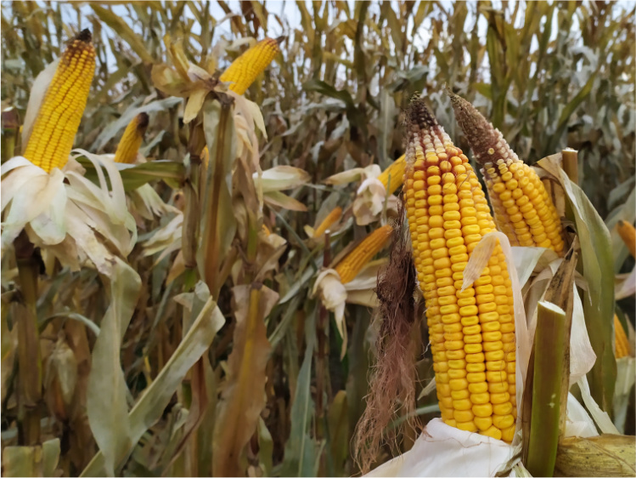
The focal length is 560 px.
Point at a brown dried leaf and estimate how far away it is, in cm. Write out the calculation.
Pixel: (243, 378)
Edges: (227, 475), (258, 287)
Apparent size = √((258 - 227)² + (475 - 287)²) = 191 px
Real size ≈ 25.6 cm
Distance = focal length × real size / apparent size = 560 × 25.6 / 191 = 75.1 cm
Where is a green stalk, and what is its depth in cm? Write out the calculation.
Pixel: (28, 344)
Edges: (23, 230), (30, 445)
Apparent size = √((30 - 23)² + (445 - 230)²) = 215 px
Real size ≈ 28.6 cm
Distance = focal length × real size / apparent size = 560 × 28.6 / 215 = 74.5 cm
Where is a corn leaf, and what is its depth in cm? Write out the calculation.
Pixel: (110, 371)
Edges: (105, 471), (121, 260)
Apparent size = √((121 - 105)² + (471 - 260)²) = 212 px
Real size ≈ 25.9 cm
Distance = focal length × real size / apparent size = 560 × 25.9 / 212 = 68.4 cm
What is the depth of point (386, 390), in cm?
49.2
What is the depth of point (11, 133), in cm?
78.5
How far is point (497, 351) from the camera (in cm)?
44.9
